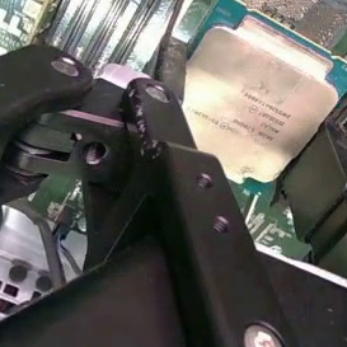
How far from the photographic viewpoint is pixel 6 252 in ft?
1.009

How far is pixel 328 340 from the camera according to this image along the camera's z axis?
0.256ft

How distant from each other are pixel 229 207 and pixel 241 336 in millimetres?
25

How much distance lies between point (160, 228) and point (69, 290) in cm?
1.9

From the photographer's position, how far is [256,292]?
0.228 feet

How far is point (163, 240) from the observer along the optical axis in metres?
0.080

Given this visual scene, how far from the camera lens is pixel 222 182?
8.9cm

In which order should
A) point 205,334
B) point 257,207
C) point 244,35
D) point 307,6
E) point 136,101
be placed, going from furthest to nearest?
point 257,207 → point 307,6 → point 244,35 → point 136,101 → point 205,334

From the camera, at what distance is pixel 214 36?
5.01 inches

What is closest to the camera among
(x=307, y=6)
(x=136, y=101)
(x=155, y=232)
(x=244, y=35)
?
(x=155, y=232)

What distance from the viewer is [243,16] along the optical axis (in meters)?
0.130

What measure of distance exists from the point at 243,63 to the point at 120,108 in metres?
0.039

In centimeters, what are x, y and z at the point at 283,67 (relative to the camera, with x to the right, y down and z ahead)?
(3.0, -2.8, 13.1)

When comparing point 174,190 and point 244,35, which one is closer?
point 174,190

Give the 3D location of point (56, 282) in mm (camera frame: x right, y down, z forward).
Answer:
(-52, 49, 237)

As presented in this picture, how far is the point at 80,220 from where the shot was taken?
0.885 feet

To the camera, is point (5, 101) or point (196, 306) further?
point (5, 101)

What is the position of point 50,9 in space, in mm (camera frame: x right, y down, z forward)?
(-49, -65, 199)

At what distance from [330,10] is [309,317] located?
0.144 m

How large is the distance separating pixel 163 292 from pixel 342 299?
35 millimetres

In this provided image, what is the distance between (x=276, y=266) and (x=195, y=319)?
0.026 metres

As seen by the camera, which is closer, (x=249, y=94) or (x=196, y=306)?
(x=196, y=306)

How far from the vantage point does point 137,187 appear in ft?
0.309
